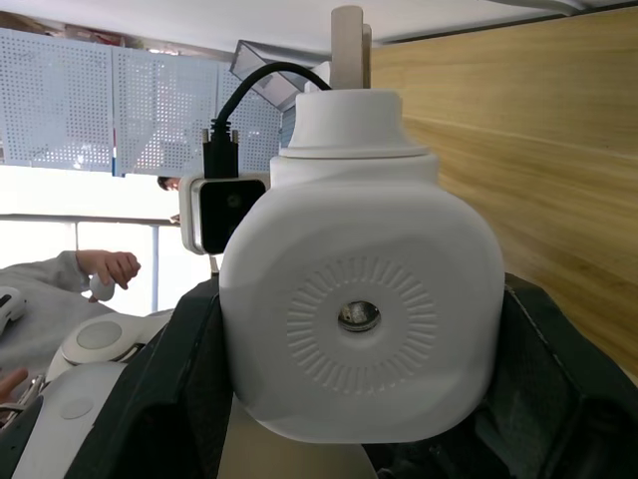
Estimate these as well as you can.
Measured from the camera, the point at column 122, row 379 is 2.4 in away.
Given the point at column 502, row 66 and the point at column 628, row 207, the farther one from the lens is the point at column 502, row 66.
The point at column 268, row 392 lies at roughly 3.1 in from the camera.
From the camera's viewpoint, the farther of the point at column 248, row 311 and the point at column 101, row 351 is the point at column 101, row 351.
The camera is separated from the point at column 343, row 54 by 3.4 in.
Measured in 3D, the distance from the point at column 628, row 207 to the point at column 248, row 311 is 11.9 in.
